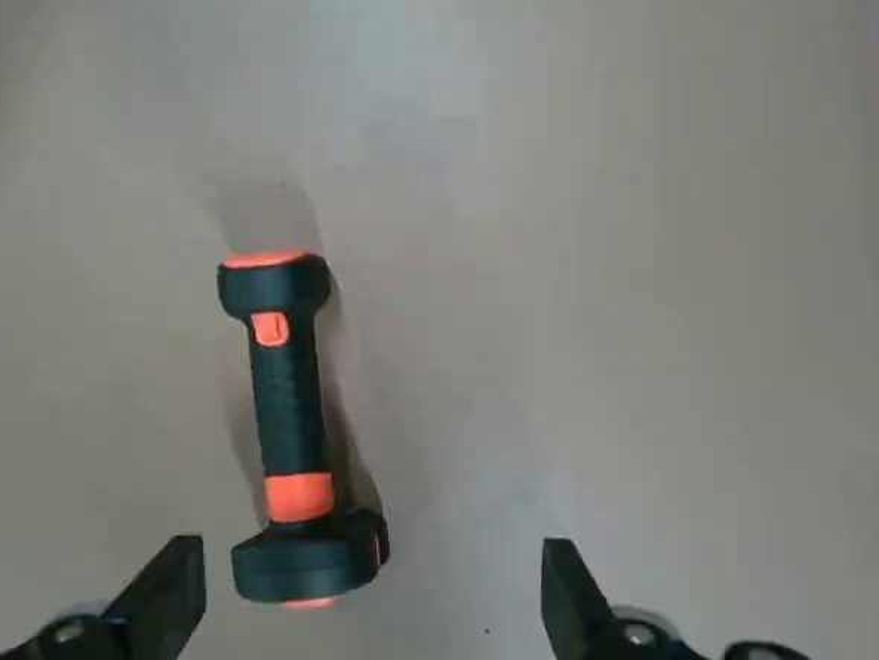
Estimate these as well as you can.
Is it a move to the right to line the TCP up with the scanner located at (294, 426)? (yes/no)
no
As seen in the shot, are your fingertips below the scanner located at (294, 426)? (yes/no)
Yes.
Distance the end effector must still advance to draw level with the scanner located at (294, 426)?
Close to 113 millimeters.
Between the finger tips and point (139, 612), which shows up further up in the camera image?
In the camera image, the finger tips appear further up.
